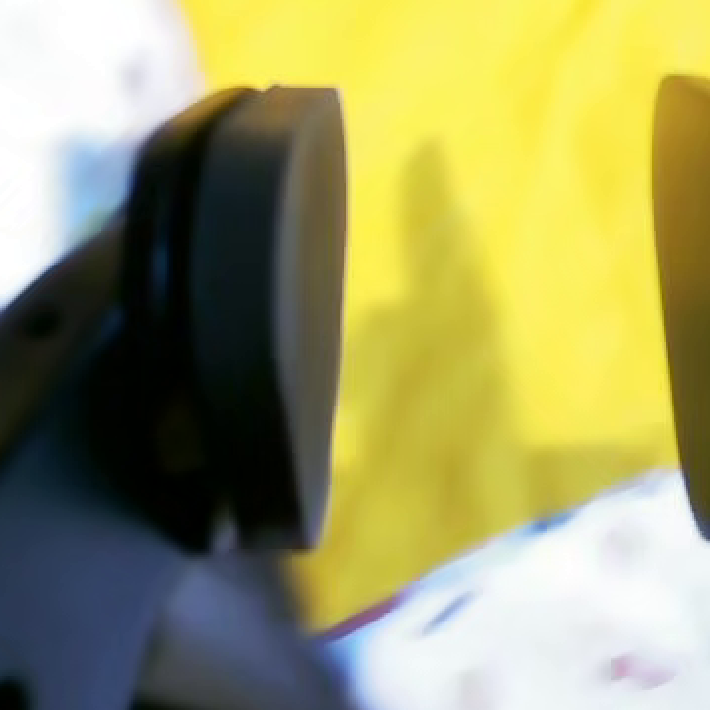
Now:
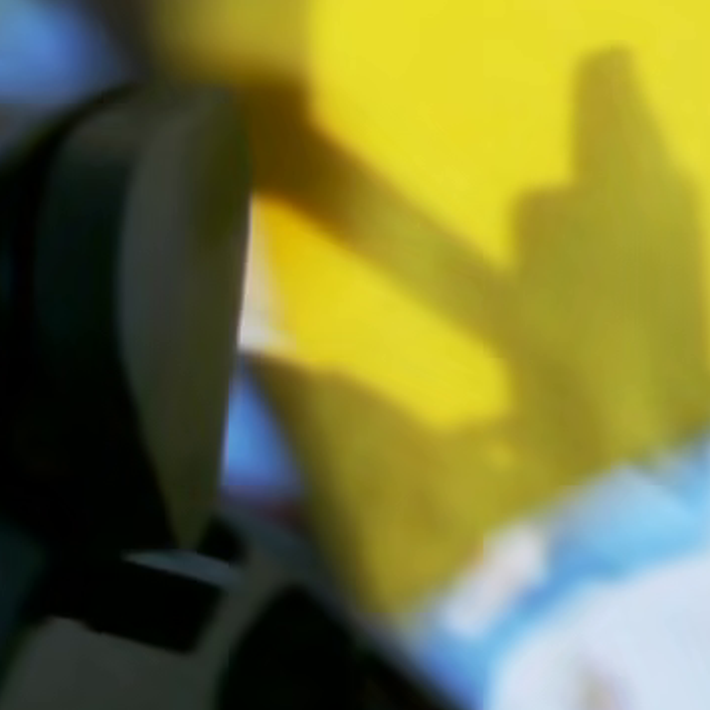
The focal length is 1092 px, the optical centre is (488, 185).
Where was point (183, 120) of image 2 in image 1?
on the gripper
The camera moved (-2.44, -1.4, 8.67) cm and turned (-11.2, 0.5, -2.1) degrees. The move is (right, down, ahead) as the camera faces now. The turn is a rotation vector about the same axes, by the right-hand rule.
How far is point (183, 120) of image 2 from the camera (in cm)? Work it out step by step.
Match in image 1: it moves with the camera, so can't triangulate
Depth by eye: about 9.2 cm
